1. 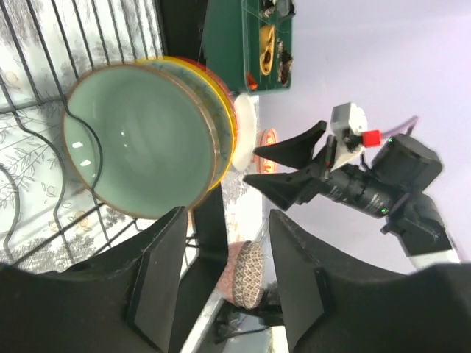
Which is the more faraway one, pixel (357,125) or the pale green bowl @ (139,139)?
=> pixel (357,125)
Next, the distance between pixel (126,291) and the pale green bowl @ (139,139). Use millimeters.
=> ~170 mm
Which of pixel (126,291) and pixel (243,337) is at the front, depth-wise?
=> pixel (126,291)
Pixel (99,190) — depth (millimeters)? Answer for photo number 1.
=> ~231 mm
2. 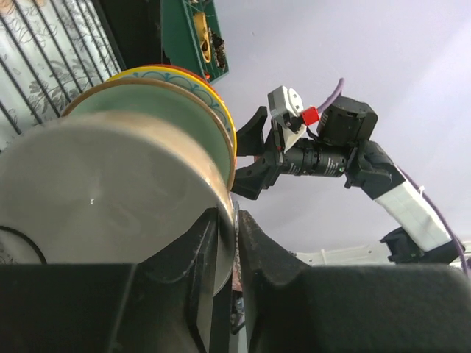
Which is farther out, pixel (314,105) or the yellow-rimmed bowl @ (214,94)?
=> pixel (314,105)
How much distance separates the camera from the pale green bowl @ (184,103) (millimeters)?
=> ~180 mm
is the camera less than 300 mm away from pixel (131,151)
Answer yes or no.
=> yes
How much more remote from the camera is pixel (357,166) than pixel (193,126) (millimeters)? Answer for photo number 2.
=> ~235 mm
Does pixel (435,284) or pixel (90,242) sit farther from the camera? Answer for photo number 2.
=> pixel (90,242)
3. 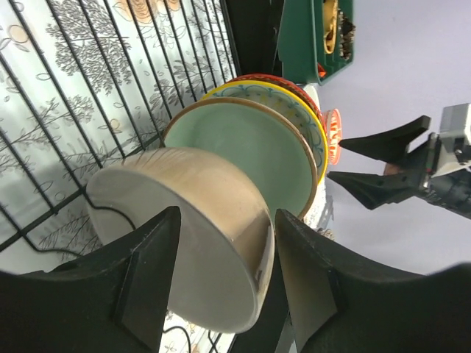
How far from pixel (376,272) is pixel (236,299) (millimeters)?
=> ~87 mm
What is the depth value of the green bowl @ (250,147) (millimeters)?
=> ~208 mm
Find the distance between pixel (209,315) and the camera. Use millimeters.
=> ~161 mm
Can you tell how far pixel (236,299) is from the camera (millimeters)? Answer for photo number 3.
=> ~141 mm
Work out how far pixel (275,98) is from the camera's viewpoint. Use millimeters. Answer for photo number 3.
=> ~211 mm
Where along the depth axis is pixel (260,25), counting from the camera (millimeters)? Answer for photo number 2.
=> ~656 mm
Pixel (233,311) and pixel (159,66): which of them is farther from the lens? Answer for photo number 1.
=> pixel (233,311)
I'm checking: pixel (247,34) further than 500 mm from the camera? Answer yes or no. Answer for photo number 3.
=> no
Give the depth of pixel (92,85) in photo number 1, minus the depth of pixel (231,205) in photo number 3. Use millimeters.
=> 66 mm
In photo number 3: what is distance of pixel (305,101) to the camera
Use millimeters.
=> ~222 mm
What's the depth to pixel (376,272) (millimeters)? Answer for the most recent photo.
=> ~68 mm
